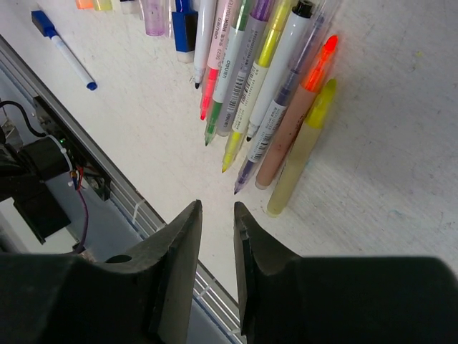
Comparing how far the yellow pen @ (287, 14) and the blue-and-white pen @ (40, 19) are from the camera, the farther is the blue-and-white pen.
